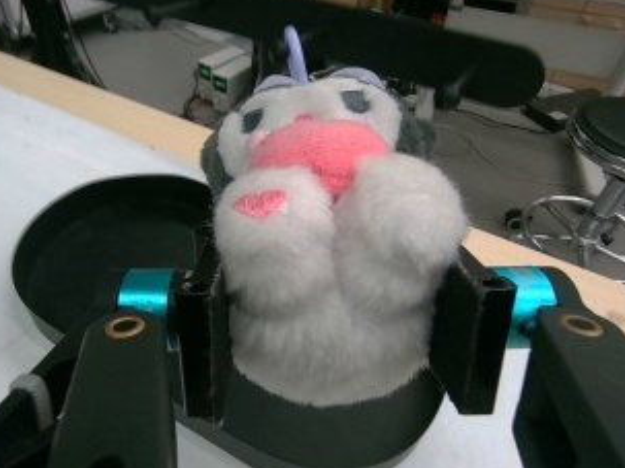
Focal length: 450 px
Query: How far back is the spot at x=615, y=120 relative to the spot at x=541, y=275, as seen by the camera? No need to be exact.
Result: Close to 35 in.
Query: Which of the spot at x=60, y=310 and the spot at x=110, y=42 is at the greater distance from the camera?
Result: The spot at x=110, y=42 is the more distant one.
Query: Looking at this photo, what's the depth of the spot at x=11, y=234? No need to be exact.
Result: About 13 in from the camera.
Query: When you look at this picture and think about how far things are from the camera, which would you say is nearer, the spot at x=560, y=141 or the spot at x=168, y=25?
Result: Going with the spot at x=560, y=141.
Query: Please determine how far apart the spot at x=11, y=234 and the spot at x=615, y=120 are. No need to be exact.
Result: Around 44 in, point to point.
